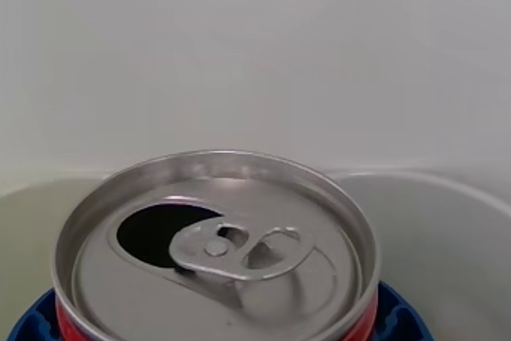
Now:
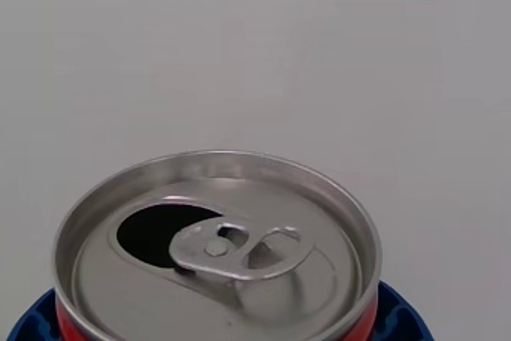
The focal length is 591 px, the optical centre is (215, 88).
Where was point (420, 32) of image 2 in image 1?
out of view
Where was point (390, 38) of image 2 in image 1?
out of view
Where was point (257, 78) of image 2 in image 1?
out of view
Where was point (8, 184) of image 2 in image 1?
[168, 53]
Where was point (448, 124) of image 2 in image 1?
out of view
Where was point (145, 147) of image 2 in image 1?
[266, 14]
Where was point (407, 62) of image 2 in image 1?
out of view
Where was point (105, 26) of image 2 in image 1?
out of view
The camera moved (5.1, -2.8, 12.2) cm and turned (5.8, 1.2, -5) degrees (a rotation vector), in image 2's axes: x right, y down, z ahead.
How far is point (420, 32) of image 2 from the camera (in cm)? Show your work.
In image 1: out of view, so can't triangulate
Depth: about 18.6 cm
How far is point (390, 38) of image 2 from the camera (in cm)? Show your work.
In image 1: out of view, so can't triangulate
Depth: about 18.9 cm
